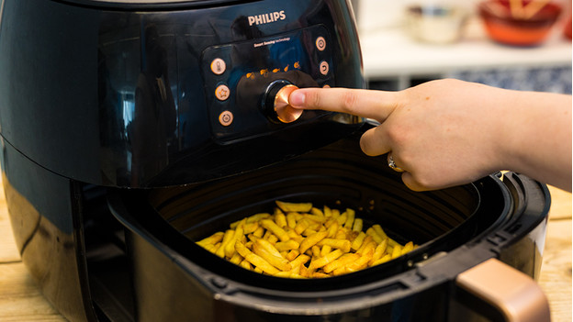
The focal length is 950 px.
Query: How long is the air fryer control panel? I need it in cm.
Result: Approximately 12.0 cm
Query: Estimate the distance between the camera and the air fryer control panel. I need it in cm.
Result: Approximately 81.3 cm
